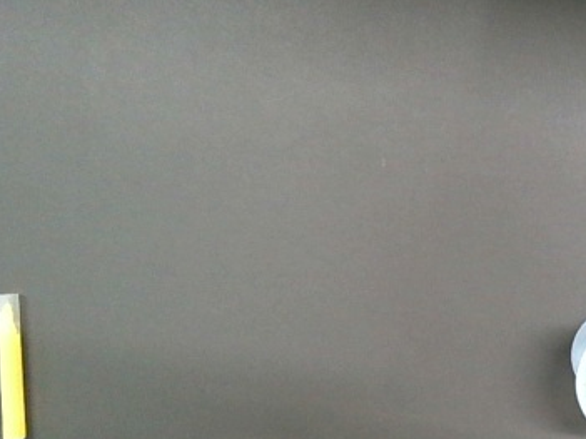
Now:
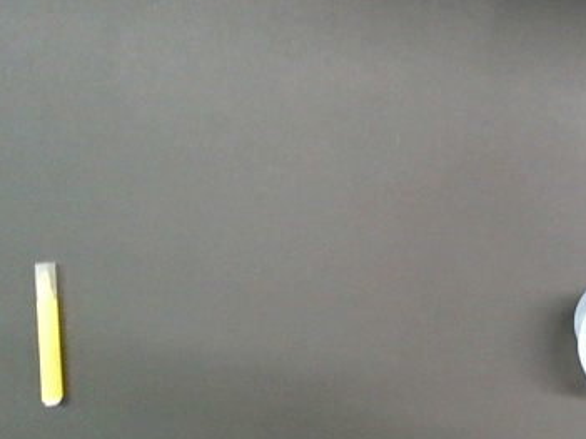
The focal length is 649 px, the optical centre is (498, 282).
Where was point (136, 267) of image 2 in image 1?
[105, 298]
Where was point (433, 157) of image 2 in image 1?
[421, 182]
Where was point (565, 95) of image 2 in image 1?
[560, 117]
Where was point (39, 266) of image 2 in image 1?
[1, 297]
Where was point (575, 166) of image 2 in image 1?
[571, 190]
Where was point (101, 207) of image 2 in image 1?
[68, 234]
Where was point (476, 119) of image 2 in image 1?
[467, 141]
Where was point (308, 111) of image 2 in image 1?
[288, 132]
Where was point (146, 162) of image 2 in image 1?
[116, 187]
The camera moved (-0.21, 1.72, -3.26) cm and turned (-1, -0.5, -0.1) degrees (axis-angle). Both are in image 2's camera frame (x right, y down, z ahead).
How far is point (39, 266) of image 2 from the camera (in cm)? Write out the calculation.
Same point in image 1: (1, 297)
Lens distortion: too large to triangulate
Depth ≈ 58.5 cm
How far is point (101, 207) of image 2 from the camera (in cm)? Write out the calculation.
Same point in image 1: (68, 234)
Lens distortion: too large to triangulate
Depth ≈ 57.8 cm
